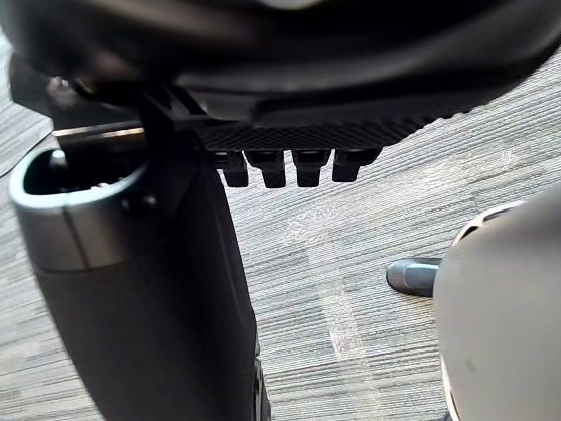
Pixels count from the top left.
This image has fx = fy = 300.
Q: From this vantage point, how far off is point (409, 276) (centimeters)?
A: About 49.2 cm.
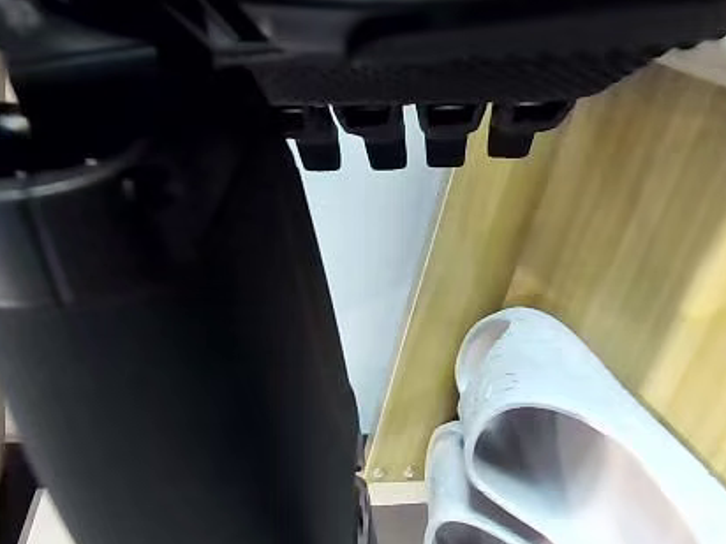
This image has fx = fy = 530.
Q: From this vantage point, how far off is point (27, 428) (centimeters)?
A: About 6.6 cm.
